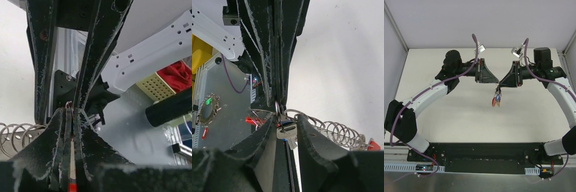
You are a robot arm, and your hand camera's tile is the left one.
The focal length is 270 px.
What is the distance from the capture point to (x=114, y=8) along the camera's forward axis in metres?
0.146

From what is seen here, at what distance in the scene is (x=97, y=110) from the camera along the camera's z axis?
1.917 ft

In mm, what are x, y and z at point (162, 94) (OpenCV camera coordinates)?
(219, -6, 928)

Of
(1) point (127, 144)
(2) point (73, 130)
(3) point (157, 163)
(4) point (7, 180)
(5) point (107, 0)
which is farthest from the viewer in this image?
(3) point (157, 163)

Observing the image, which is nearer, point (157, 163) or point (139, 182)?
point (139, 182)

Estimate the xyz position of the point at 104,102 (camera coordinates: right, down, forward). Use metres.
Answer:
(0.015, 0.013, 0.561)

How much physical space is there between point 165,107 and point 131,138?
0.162m

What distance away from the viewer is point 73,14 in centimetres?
16.0

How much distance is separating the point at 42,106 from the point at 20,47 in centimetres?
47.5

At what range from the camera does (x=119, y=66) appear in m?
0.509

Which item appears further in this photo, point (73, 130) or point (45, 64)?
point (45, 64)

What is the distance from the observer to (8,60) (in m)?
0.562

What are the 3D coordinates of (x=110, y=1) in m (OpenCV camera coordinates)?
(0.007, -0.051, 0.144)

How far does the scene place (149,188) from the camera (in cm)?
3.3

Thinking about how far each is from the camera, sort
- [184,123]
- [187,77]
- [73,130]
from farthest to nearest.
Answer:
1. [187,77]
2. [184,123]
3. [73,130]

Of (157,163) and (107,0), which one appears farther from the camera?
(157,163)

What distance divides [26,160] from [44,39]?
8.9cm

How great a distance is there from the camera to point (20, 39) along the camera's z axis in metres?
0.618

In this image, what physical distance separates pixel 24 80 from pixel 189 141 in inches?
28.11

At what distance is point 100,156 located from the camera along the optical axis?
0.082 metres

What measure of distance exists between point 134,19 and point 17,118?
1.549 feet

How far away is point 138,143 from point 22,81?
1.267 ft

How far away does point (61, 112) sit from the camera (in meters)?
0.132
